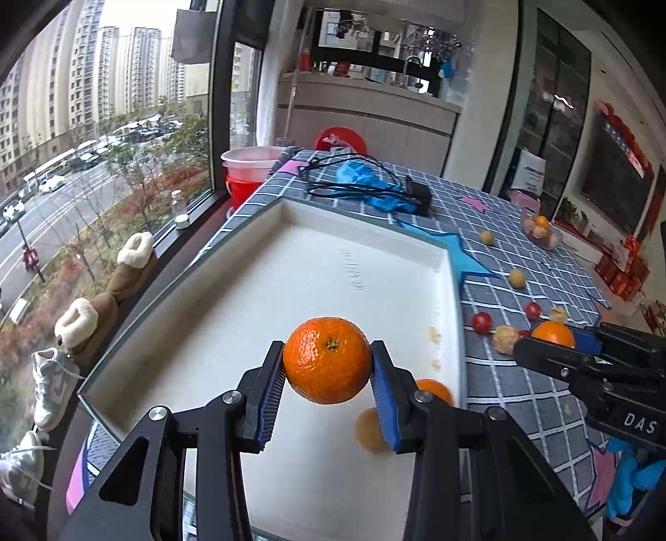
### Is the separation between the blue cloth at (x=355, y=173) and the camera under 20 cm? True or false?
false

### Is the separation between the fruit bowl at (x=540, y=232) and the camera under 20 cm? True or false?
false

### Is the separation between the small brown fruit at (x=369, y=429) and the camera under 4.8 cm? True or false?
false

